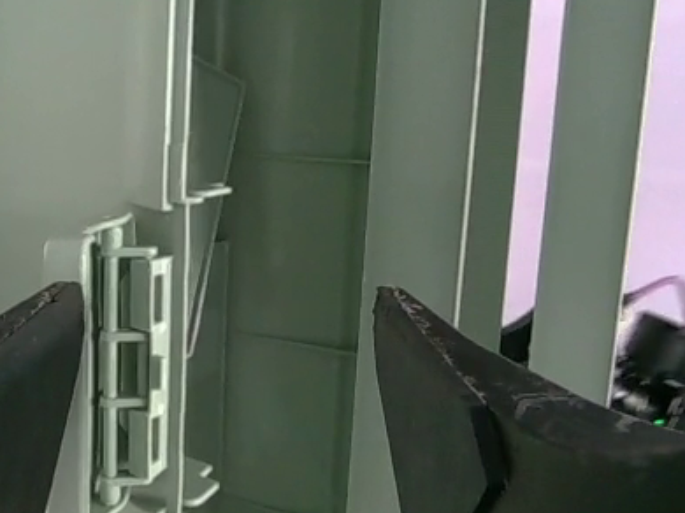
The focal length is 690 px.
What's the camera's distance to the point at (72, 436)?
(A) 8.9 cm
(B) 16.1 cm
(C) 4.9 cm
B
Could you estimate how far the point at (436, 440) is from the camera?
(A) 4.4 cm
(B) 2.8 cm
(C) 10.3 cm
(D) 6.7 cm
C
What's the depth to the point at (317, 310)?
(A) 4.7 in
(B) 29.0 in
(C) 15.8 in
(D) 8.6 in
C
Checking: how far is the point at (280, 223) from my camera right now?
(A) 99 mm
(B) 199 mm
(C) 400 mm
C
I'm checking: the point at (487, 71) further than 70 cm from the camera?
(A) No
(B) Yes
A
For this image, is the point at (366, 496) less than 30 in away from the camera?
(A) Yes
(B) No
A
